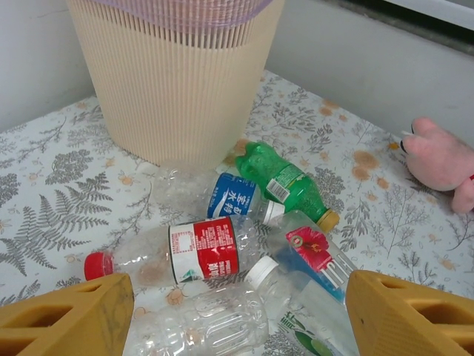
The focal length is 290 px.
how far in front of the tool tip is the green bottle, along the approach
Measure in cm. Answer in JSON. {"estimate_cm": 26.7}
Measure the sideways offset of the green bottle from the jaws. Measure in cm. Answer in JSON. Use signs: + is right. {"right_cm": 5.9}
